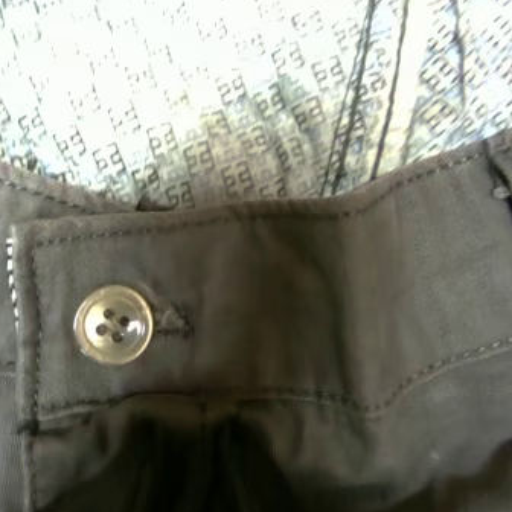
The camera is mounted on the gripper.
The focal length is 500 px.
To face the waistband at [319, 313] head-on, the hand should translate 2.5 cm right and 2.3 cm up.
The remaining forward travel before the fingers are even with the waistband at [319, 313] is 1.2 cm.
